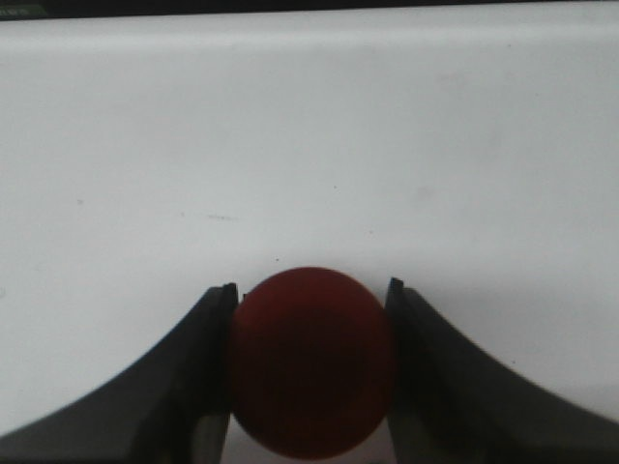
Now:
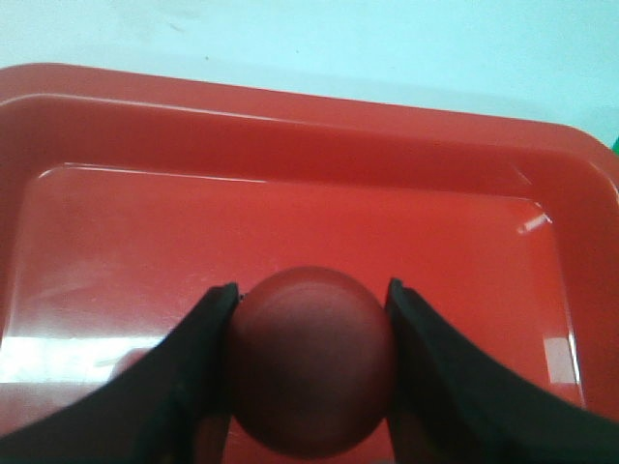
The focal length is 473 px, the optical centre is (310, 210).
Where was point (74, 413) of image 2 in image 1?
on the gripper
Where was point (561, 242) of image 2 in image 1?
out of view
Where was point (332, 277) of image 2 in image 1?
moved
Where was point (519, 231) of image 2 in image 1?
out of view
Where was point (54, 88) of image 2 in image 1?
out of view
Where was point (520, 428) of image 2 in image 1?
on the gripper
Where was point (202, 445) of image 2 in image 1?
on the gripper
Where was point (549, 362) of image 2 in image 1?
out of view
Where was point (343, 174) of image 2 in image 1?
out of view
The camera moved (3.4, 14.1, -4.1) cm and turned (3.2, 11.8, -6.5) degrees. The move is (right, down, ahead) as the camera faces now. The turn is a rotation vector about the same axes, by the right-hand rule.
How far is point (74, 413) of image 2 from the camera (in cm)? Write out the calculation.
Match in image 1: it moves with the camera, so can't triangulate
Estimated depth ≈ 6.7 cm
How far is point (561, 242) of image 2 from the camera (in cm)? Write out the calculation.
Match in image 1: out of view, so can't triangulate
Estimated depth ≈ 21.4 cm
